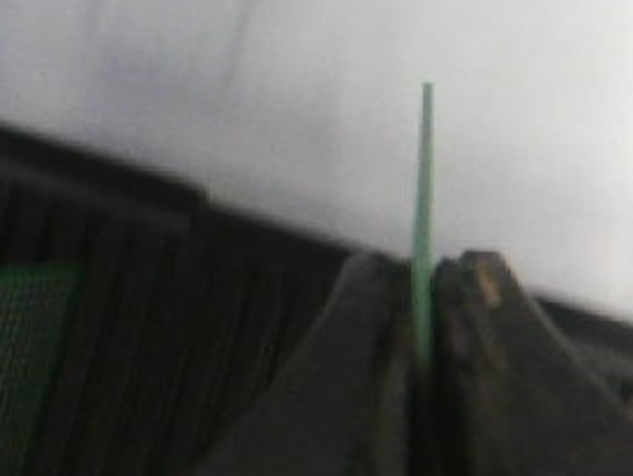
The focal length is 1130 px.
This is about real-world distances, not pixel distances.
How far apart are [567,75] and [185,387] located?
0.383 ft

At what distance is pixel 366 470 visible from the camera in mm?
78

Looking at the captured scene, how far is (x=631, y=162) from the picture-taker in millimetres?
274

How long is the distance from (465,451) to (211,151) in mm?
210

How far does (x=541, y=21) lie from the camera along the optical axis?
0.908 feet

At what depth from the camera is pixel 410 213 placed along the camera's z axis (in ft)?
0.933

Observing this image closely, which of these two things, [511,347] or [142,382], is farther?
[142,382]

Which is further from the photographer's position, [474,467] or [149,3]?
[149,3]

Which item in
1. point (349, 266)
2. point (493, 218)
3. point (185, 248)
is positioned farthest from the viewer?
point (493, 218)

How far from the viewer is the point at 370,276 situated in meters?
0.118

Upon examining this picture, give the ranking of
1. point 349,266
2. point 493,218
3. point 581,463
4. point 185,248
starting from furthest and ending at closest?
point 493,218 > point 185,248 > point 349,266 > point 581,463

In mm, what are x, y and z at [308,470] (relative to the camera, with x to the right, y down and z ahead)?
(0, 15, 78)

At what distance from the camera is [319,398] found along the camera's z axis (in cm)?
9.0

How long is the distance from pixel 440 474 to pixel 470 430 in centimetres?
1.2

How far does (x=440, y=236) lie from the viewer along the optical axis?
0.284 m

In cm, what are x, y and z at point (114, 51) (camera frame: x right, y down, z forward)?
(-5.2, -4.8, 29.6)

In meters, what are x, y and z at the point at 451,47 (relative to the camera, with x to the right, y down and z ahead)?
(0.034, -0.048, 0.281)

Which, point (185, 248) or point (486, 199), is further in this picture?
point (486, 199)

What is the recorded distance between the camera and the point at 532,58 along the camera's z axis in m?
0.278

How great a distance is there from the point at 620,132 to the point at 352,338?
0.622 feet

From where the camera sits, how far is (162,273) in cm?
26.1

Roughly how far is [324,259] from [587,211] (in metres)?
0.066

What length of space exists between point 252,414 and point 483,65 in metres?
0.204
